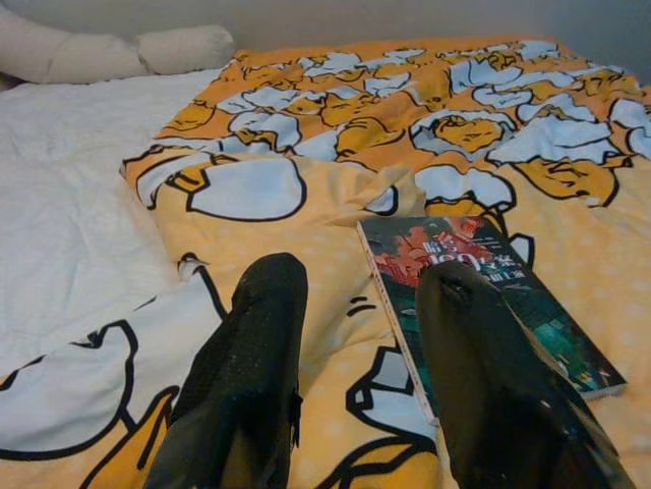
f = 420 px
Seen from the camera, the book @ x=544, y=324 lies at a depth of 13 inches.
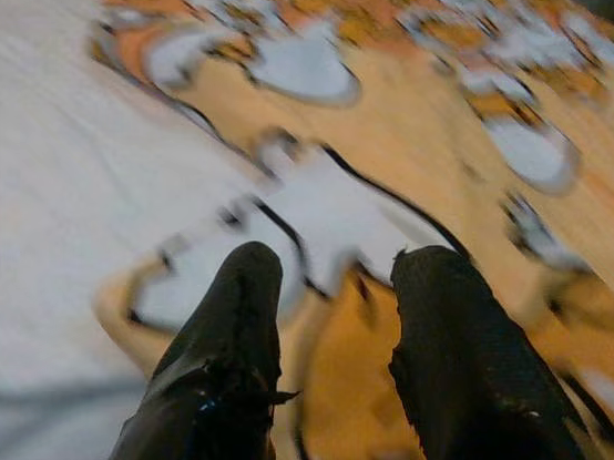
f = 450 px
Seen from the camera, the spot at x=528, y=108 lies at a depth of 20 inches.
